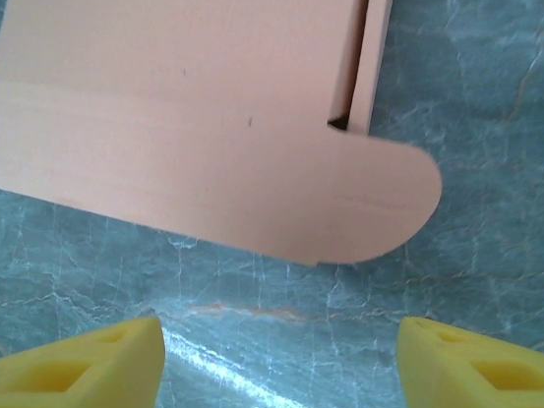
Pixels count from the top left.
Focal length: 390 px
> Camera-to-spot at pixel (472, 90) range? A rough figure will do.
It's 6 inches away.
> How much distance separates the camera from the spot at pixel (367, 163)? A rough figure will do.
It's 4 inches away.
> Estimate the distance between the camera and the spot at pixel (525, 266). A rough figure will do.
About 5 inches from the camera.
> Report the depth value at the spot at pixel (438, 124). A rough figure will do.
Somewhere near 6 inches.
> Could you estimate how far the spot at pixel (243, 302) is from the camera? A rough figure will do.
That's 7 inches.
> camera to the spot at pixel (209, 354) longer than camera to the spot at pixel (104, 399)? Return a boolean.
True
